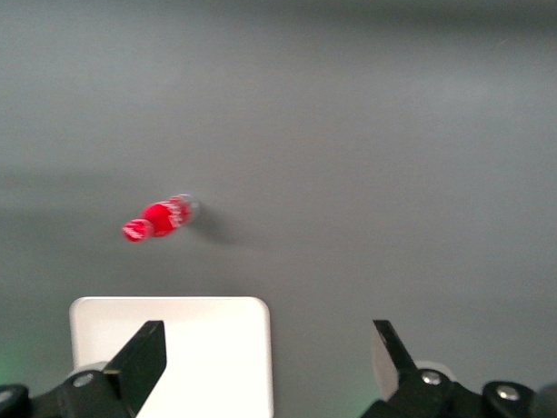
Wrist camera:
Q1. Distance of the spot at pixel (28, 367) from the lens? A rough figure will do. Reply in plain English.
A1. The range from the camera to the spot at pixel (28, 367) is 712 millimeters.

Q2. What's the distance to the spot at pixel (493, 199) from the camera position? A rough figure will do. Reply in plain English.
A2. The camera is separated from the spot at pixel (493, 199) by 597 millimeters.

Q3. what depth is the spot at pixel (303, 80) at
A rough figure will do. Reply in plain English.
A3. The picture puts the spot at pixel (303, 80) at a depth of 584 millimeters.

